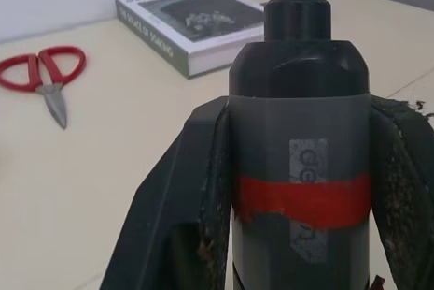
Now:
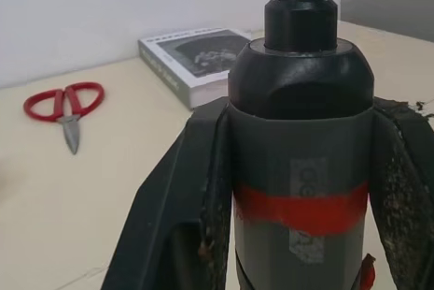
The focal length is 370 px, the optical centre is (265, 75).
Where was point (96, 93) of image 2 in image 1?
[77, 58]
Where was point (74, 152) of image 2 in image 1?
[63, 128]
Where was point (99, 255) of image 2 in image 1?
hidden
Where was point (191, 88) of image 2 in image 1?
[190, 54]
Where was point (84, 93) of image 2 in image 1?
[62, 58]
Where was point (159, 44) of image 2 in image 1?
[141, 4]
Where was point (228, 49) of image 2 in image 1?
[220, 11]
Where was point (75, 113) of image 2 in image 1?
[55, 82]
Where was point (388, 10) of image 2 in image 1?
out of view
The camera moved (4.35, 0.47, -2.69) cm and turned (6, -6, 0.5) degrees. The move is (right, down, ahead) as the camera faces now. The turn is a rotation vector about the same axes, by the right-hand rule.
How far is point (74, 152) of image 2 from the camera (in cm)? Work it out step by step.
Match in image 1: (63, 128)
Lens distortion: small
Corrected for the turn = (63, 128) rotated by (-6, 6, -0.5) degrees = (108, 166)
Disparity in x = 108 − 74 = 34 px
Pixels from centre = 108 − 265 = -157 px
Depth = (focal length × move right − pixels from centre × move ahead) ÷ disparity = (370 × 4.35 − (-157) × (-2.69)) ÷ 34 = (1609.5 − 422.33) ÷ 34 = 1187.17 ÷ 34 = 34.9 cm
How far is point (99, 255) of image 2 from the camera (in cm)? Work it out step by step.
Match in image 1: hidden, so can't triangulate
Depth ≈ 23.3 cm
